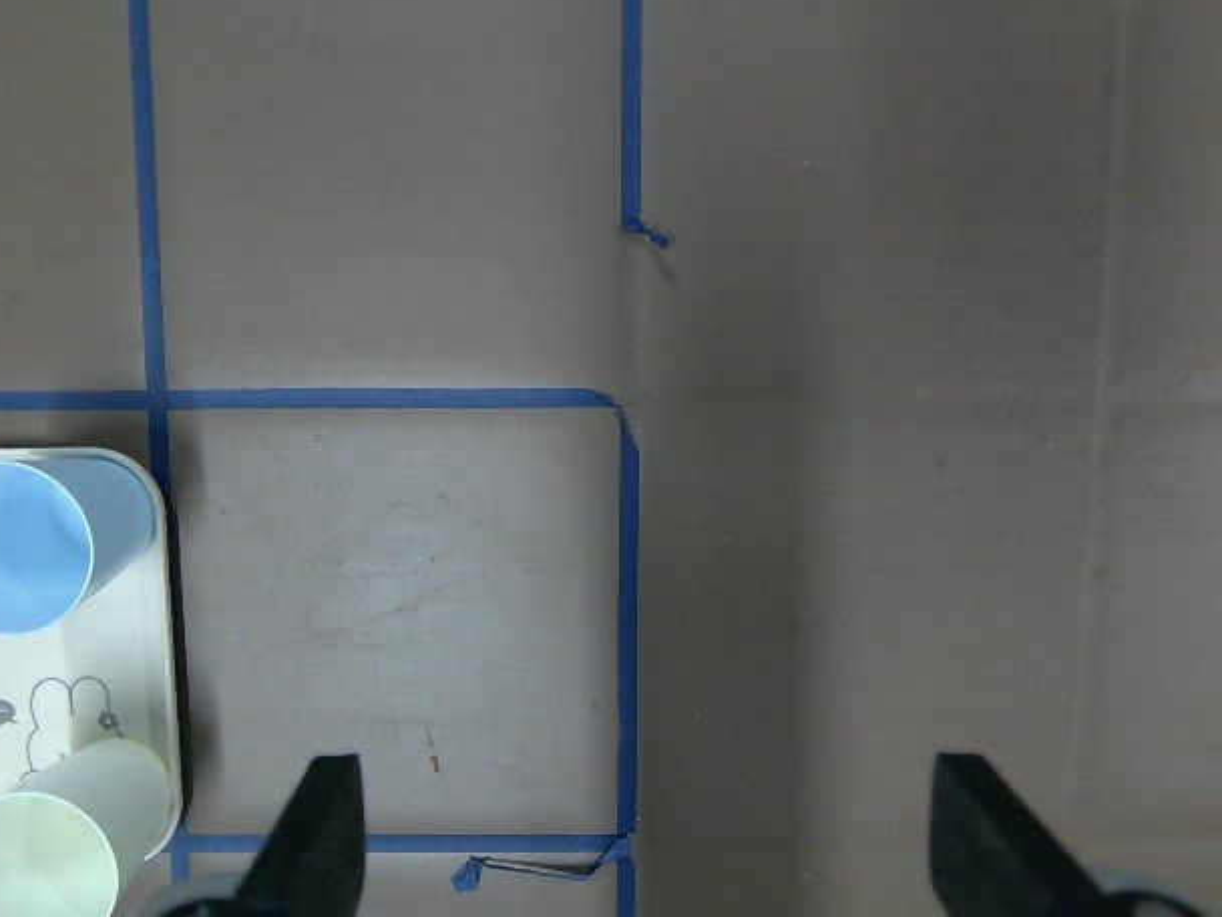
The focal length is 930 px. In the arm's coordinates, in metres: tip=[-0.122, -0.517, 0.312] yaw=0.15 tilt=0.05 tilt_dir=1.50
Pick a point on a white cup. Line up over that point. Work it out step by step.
White cup: pixel (49, 857)
Spot straight below the gripper: (606, 511)
Offset right in the image: about -0.283 m
Offset up in the image: about -0.165 m
Image right, in the arm's axes = (cos(yaw), sin(yaw)) = (cos(0.15), sin(0.15)) = (0.989, 0.149)
Image up, in the arm's axes = (-sin(yaw), cos(yaw)) = (-0.149, 0.989)
Move = offset right * image right + offset up * image up = -0.283 * (0.989, 0.149) + (-0.165) * (-0.149, 0.989) = (-0.255, -0.205) m
New position = tip + move = (-0.122, -0.517) + (-0.255, -0.205) = (-0.377, -0.722) m
Distance to move = sqrt((-0.255)^2 + (-0.205)^2) = 0.327 m
Lined up already (within 0.02 m)? 0.327 >= 0.02, so no
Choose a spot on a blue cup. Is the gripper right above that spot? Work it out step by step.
Blue cup: pixel (17, 547)
Spot straight below the gripper: (606, 511)
Offset right in the image: about -0.285 m
Offset up in the image: about -0.006 m
Image right, in the arm's axes = (cos(yaw), sin(yaw)) = (cos(0.15), sin(0.15)) = (0.989, 0.149)
Image up, in the arm's axes = (-sin(yaw), cos(yaw)) = (-0.149, 0.989)
Move = offset right * image right + offset up * image up = -0.285 * (0.989, 0.149) + (-0.006) * (-0.149, 0.989) = (-0.281, -0.048) m
New position = tip + move = (-0.122, -0.517) + (-0.281, -0.048) = (-0.403, -0.565) m
Distance to move = sqrt((-0.281)^2 + (-0.048)^2) = 0.285 m
Lined up (within 0.02 m)? 0.285 >= 0.02, so no
